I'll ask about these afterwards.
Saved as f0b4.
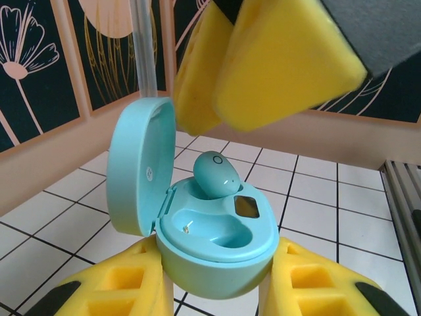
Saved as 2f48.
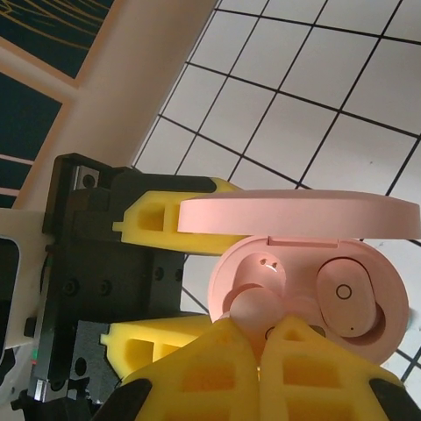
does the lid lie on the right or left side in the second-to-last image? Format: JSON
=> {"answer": "left"}
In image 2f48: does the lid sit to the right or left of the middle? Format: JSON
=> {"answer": "right"}
